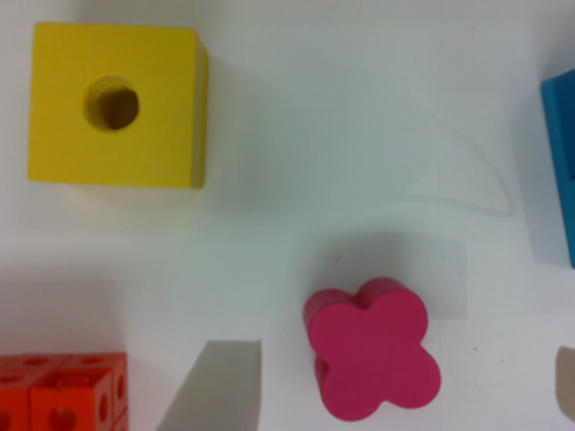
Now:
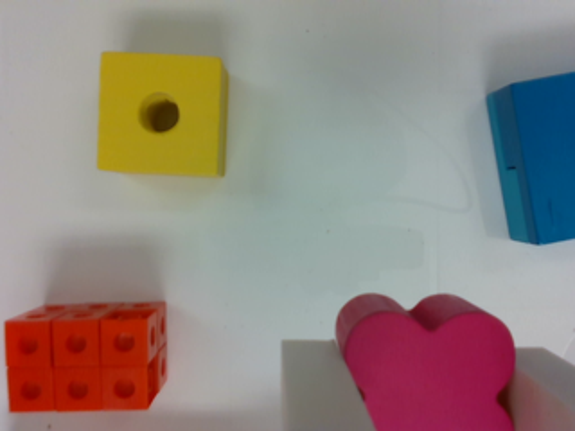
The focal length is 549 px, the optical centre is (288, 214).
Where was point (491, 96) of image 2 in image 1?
[549, 83]
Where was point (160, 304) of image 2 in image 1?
[119, 357]
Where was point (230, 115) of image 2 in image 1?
[211, 109]
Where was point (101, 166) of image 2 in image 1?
[33, 176]
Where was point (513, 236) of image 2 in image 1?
[573, 264]
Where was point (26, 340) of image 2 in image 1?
out of view
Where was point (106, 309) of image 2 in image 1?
[45, 368]
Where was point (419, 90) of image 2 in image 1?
[455, 76]
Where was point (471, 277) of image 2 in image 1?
[522, 316]
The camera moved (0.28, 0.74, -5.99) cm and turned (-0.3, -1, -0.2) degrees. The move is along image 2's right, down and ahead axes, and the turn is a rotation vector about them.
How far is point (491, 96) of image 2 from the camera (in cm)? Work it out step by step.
Match in image 1: (549, 83)
Lens distortion: small
With the camera's turn undone = (549, 83) rotated by (0.3, 1, 0.2) degrees = (562, 80)
Parallax in x = 562 − 491 = 71 px
Pixels from centre = 562 − 288 = 274 px
Depth = (focal length × move right − pixels from centre × move ahead) / parallax = (549 × 0.28 − 274 × (-5.99)) / 71 = (153.72 − (-1641.26)) / 71 = 1794.98 / 71 = 25.3 cm
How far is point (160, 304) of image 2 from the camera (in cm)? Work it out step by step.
Match in image 1: (119, 357)
Lens distortion: small
With the camera's turn undone = (119, 357) rotated by (0.3, 1, 0.2) degrees = (129, 353)
Parallax in y = 353 − 304 = 49 px
Pixels from centre = 353 − 214 = 139 px
Depth = (focal length × move down − pixels from centre × move ahead) / parallax = (549 × 0.74 − 139 × (-5.99)) / 49 = (406.26 − (-832.61)) / 49 = 1238.87 / 49 = 25.3 cm
